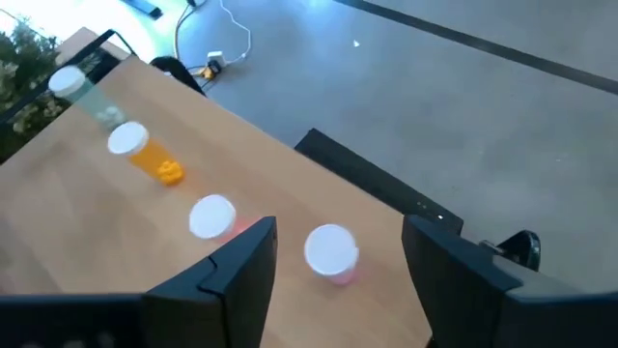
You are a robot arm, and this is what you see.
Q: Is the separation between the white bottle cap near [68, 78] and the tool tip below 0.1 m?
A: Nope
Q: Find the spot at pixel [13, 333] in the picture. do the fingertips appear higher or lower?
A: Higher
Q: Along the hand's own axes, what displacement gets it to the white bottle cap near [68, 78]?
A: Left: 0.214 m, then up: 0.040 m, then forward: 0.169 m
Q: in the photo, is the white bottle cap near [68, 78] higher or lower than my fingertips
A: Higher
